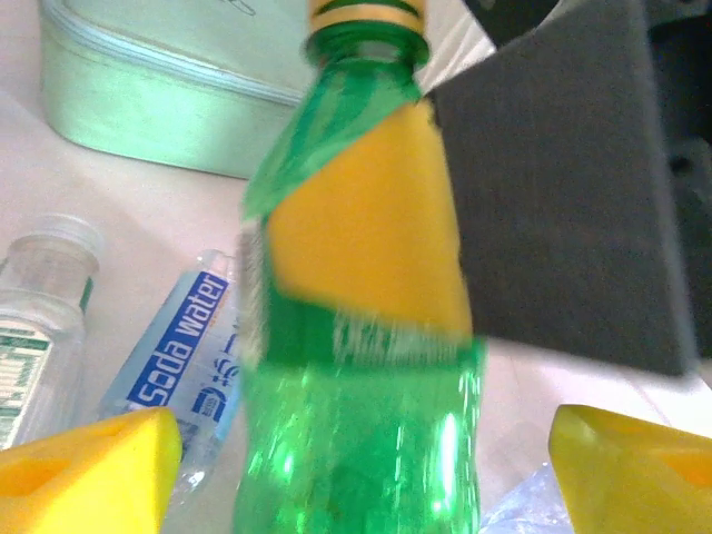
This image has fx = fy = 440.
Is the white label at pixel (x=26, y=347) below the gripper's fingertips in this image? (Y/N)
N
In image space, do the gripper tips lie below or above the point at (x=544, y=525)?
above
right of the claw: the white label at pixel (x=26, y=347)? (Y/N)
N
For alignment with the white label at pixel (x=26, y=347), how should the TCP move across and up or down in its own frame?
132 millimetres left, then 30 millimetres down
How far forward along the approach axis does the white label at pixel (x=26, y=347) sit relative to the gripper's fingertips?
69 millimetres
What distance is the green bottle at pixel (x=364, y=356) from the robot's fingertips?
24 millimetres
